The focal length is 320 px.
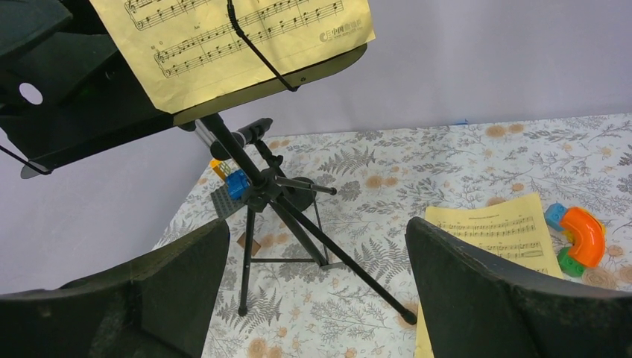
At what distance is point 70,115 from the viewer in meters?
0.326

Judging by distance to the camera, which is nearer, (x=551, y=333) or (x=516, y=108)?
(x=551, y=333)

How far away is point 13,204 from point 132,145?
11.81 inches

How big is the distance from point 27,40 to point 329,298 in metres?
0.556

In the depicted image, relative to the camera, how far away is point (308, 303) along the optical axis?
2.039ft

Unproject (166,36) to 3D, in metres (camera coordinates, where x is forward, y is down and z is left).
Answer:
(0.270, -0.123, 0.129)

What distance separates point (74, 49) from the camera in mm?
272

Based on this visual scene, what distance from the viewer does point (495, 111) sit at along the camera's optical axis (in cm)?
72.3

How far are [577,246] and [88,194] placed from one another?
103.4 cm

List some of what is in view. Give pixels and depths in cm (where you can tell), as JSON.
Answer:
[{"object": "black microphone", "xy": [250, 133], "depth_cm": 64.3}, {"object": "orange-green-blue toy", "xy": [577, 239], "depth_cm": 47.6}, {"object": "yellow-and-blue block build", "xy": [237, 184]}]

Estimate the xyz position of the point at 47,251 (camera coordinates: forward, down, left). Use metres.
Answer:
(0.739, 0.160, 0.631)

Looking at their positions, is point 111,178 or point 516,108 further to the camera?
point 111,178

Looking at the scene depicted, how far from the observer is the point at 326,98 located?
2.799 ft

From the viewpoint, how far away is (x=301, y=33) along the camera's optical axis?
0.839ft

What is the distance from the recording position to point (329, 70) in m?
0.253

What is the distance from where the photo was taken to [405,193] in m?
0.702

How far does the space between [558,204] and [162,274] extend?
591mm

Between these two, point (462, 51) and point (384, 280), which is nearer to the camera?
point (384, 280)
